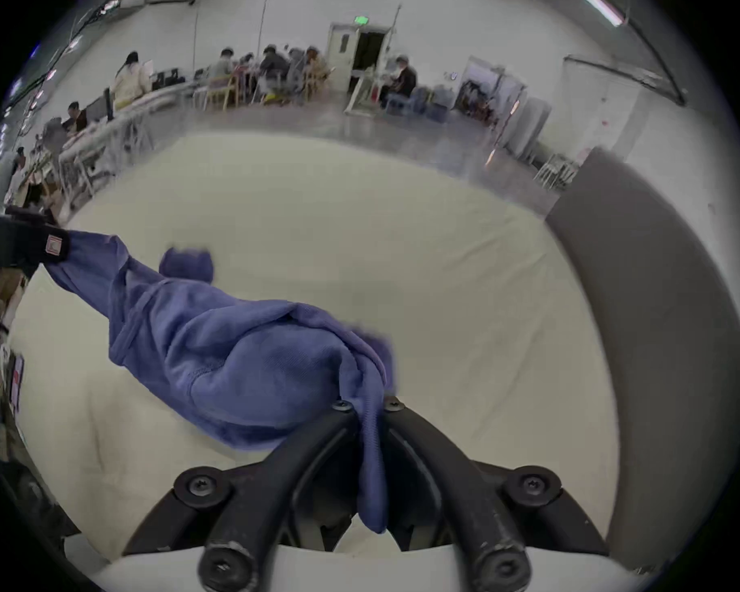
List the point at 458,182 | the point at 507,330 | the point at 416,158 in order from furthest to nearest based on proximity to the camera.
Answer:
the point at 416,158 > the point at 458,182 > the point at 507,330

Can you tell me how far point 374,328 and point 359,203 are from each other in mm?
354

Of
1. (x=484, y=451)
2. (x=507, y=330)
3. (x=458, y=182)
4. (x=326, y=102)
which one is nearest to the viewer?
(x=484, y=451)

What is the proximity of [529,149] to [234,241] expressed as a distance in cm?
670.2

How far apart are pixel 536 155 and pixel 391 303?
281.73 inches

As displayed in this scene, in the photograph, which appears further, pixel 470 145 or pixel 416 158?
pixel 470 145

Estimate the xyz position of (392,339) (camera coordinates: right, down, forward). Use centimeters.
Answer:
(3.5, 6.9, 35.8)

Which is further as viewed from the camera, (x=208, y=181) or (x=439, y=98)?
(x=439, y=98)

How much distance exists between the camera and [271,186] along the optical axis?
54.2cm

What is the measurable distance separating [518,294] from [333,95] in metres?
6.207

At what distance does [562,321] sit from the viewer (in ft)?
1.584

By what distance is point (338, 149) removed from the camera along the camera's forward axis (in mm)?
782

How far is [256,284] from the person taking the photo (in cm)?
36.2

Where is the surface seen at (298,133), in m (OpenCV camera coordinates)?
(-0.795, -1.823, 2.074)

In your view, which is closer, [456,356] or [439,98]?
[456,356]

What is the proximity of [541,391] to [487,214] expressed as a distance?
599 millimetres

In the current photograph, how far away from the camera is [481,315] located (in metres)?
0.427

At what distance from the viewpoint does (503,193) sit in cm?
236.7

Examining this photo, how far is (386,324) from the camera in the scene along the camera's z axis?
373mm

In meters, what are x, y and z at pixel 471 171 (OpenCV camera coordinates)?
(1.340, -1.619, 2.531)

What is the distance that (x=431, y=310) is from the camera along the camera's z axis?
40.8 centimetres

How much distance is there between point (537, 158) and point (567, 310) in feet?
22.343

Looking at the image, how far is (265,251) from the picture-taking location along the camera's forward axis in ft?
1.338
